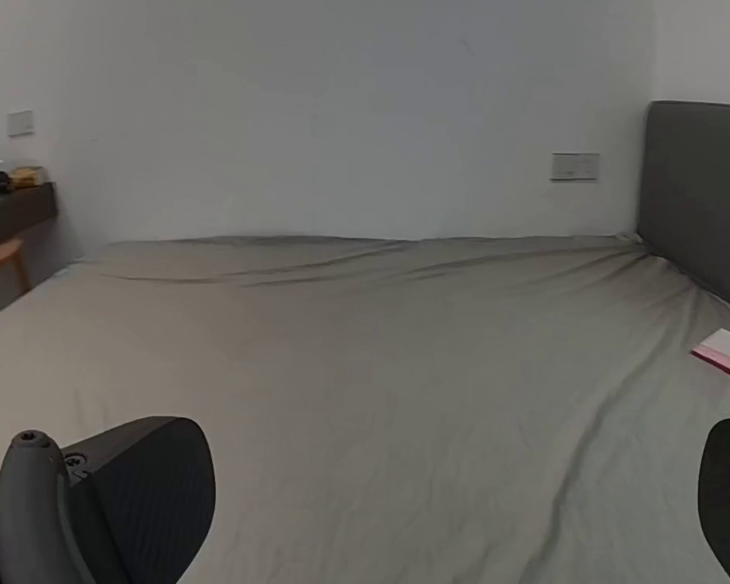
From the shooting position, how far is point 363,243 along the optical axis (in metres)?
1.449

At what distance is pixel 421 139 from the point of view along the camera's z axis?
1.334 meters

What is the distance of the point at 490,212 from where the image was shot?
1.414 m

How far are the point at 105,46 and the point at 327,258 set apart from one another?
3.718 ft

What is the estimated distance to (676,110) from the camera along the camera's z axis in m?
1.001

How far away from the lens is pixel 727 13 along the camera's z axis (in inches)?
28.56

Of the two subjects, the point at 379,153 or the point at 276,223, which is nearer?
the point at 379,153

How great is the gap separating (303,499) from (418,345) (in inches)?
16.36

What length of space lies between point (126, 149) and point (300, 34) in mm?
757

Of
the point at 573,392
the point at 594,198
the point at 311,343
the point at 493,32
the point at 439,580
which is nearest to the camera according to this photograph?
the point at 439,580

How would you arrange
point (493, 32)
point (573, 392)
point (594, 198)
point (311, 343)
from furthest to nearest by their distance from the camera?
1. point (594, 198)
2. point (493, 32)
3. point (311, 343)
4. point (573, 392)

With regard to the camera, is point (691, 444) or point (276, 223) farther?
point (276, 223)

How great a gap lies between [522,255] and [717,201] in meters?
0.600

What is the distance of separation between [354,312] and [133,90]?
1132 millimetres

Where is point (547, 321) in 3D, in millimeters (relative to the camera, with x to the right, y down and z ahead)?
(399, 74, 925)

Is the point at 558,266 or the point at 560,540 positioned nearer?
the point at 560,540

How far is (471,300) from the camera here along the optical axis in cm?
104.6

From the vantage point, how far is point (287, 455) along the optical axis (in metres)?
0.637

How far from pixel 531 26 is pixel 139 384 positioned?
143.3 centimetres

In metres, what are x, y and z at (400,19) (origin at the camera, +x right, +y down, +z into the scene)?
(0.079, -0.832, 1.179)

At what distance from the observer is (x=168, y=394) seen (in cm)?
76.9

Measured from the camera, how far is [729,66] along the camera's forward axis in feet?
2.543

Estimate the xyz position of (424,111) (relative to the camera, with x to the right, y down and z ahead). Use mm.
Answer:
(175, -563, 1296)
